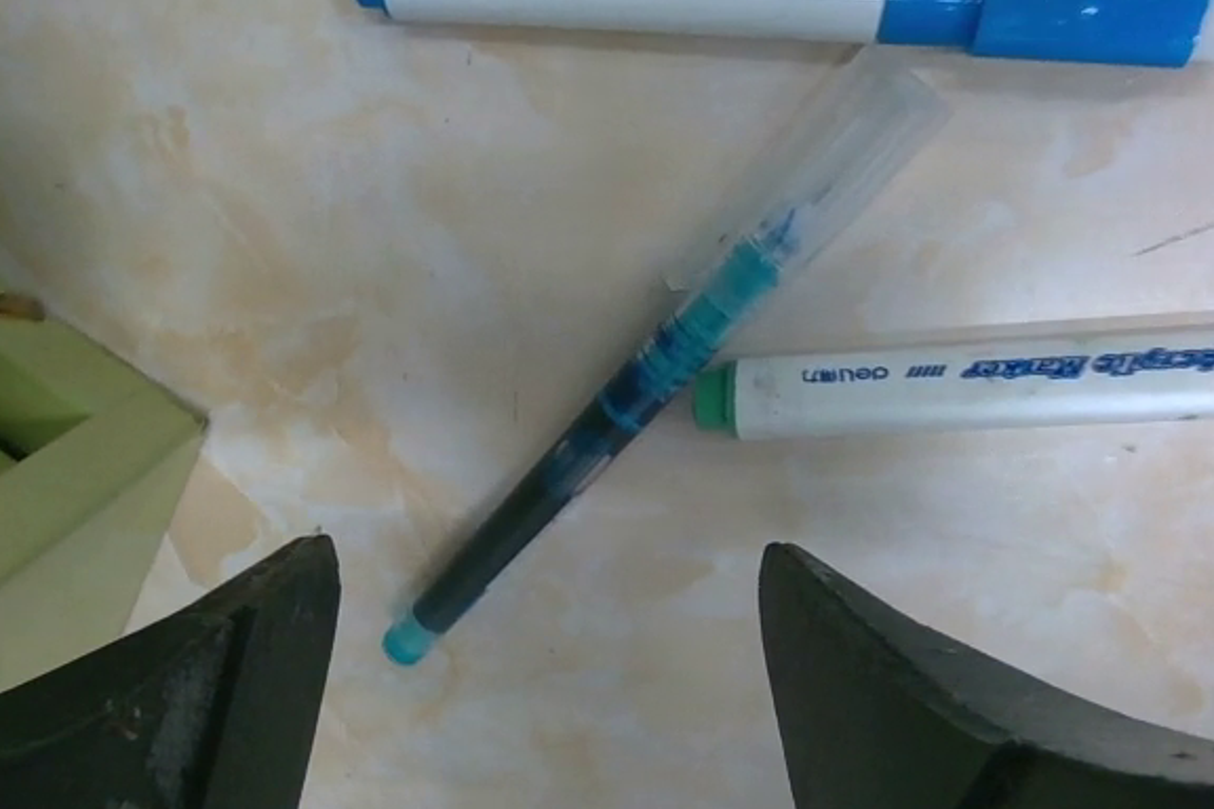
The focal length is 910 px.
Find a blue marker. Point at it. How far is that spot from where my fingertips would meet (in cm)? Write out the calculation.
Where the fingertips would meet: at (542, 569), depth ≈ 14.9 cm
Blue marker: at (871, 119), depth ≈ 12.7 cm
Ahead = object depth - fingertip depth = 12.7 - 14.9 = -2.2 cm
Right of the fingertips ≈ 4.6 cm
Down from the fingertips ≈ -6.6 cm
Distance = √(ahead² + right² + down²) = √((-2.2)² + 4.6² + (-6.6)²) = 8.3 cm
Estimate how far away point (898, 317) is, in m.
0.138
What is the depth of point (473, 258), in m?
0.152
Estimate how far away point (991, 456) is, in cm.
14.4
